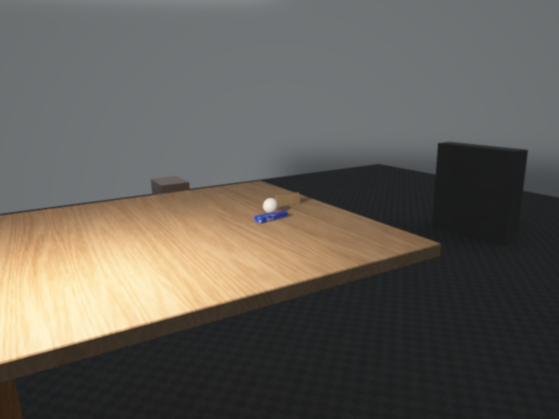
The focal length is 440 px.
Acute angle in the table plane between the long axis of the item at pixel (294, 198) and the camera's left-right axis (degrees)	12
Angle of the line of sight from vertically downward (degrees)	75
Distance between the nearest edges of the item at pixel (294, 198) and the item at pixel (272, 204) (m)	0.061
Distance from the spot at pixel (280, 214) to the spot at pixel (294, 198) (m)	0.151
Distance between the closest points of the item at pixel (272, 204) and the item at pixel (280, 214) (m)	0.008
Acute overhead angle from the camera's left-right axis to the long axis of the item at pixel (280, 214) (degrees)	39
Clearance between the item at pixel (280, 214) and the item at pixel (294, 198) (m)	0.097
